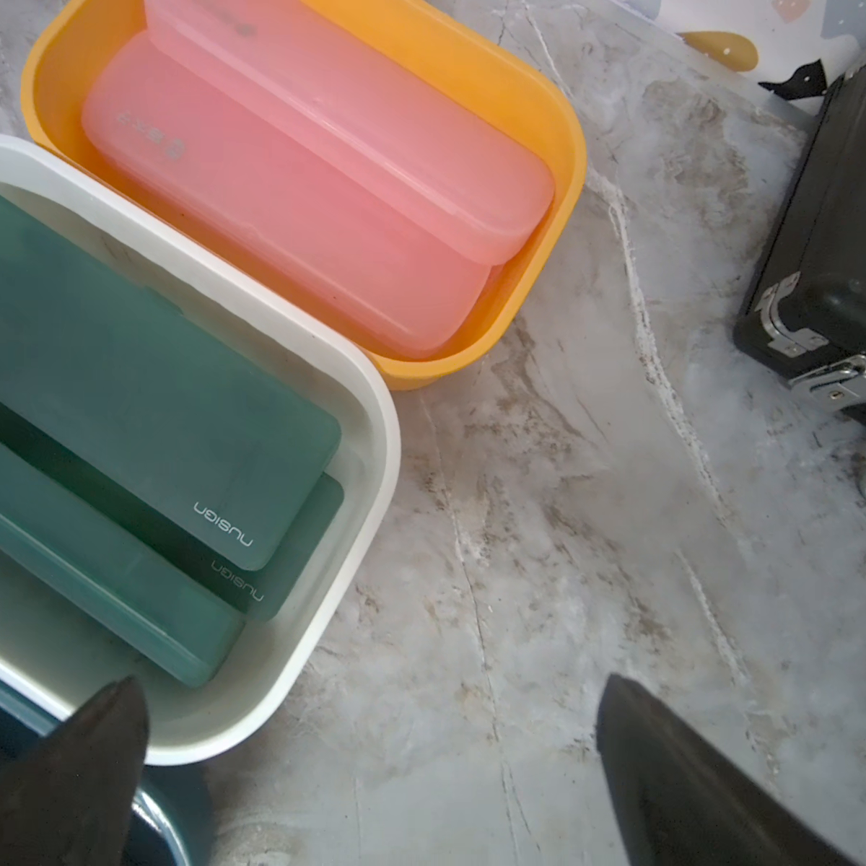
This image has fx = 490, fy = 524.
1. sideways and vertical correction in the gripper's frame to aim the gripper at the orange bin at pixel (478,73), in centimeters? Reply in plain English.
To line the gripper up with the orange bin at pixel (478,73) in its own frame, it should move 5.0 cm right and 12.8 cm up.
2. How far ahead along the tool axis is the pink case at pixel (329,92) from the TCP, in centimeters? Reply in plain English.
For the fingertips to be even with the pink case at pixel (329,92), the arm must advance 20.1 cm.
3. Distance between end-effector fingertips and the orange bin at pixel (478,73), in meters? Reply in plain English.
The Euclidean distance from the gripper fingertips to the orange bin at pixel (478,73) is 0.268 m.
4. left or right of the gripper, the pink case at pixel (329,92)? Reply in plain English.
Relative to my fingers, the pink case at pixel (329,92) is on my left.
